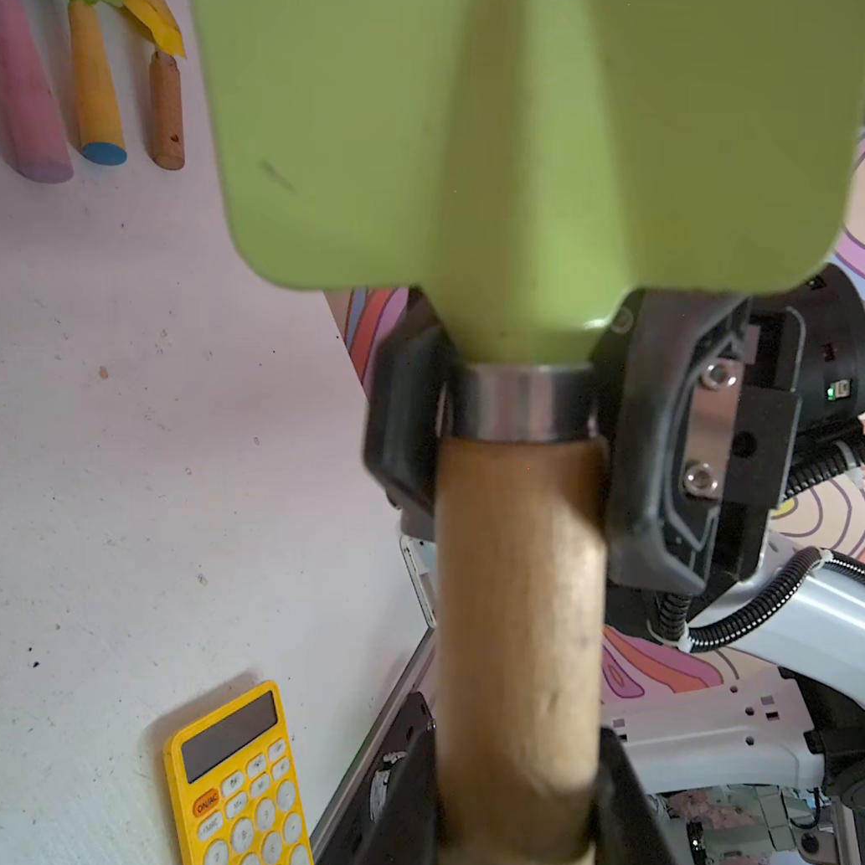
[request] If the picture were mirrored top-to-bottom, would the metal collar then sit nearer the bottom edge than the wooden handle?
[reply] yes
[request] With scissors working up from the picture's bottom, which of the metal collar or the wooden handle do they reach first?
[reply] the wooden handle
